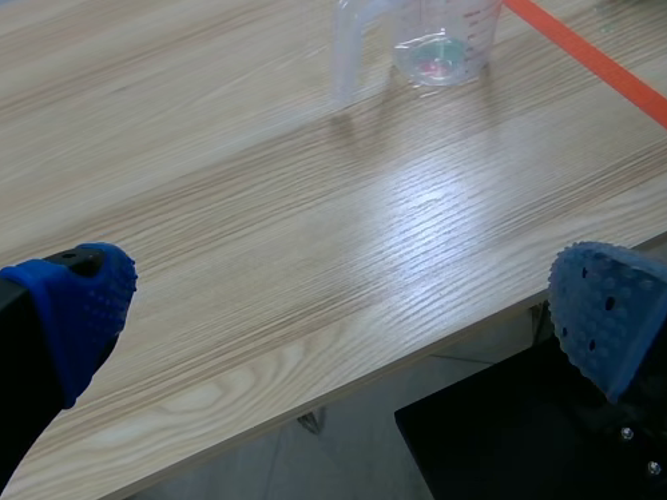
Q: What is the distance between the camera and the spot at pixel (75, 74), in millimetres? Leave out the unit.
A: 483
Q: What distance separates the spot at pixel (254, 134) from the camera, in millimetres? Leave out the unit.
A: 405
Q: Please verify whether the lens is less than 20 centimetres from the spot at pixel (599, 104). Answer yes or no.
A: No.
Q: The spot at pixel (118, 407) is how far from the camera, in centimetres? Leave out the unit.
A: 29.4
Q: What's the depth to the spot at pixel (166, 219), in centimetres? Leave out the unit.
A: 36.8
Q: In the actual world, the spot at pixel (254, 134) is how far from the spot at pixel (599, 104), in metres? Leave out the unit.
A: 0.249
